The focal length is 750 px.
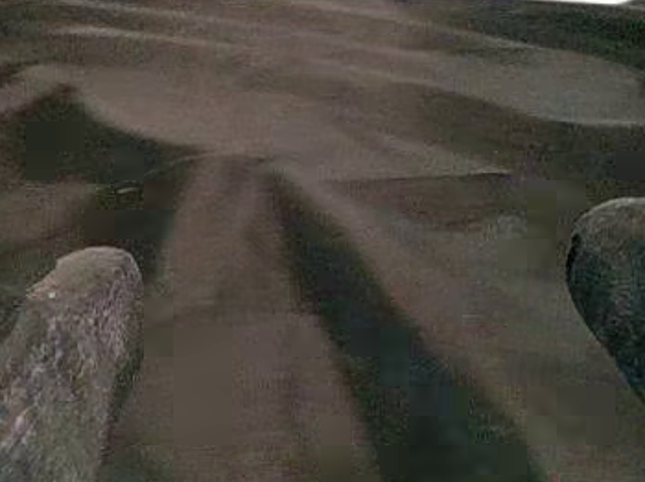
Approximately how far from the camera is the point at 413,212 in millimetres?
305

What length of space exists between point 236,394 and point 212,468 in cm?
2.5

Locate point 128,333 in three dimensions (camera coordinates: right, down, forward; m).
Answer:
(-0.025, 0.012, 0.097)

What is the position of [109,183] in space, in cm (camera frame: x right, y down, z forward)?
(-8.7, -2.4, 30.7)

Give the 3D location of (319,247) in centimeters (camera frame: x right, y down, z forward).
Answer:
(-0.1, 0.2, 28.1)

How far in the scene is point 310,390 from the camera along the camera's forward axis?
0.233m

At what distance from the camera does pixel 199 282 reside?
0.866 feet

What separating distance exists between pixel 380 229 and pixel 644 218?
0.205m

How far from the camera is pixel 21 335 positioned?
0.231 ft

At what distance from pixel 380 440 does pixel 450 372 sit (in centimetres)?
3.4

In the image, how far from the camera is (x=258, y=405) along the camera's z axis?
0.227 meters

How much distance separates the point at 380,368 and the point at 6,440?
0.183m

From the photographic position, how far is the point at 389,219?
0.982ft

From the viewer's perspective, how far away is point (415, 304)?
0.262m

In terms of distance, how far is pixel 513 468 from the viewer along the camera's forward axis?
22.0 cm

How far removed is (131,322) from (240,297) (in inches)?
6.33

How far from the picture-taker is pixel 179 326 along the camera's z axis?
248 mm
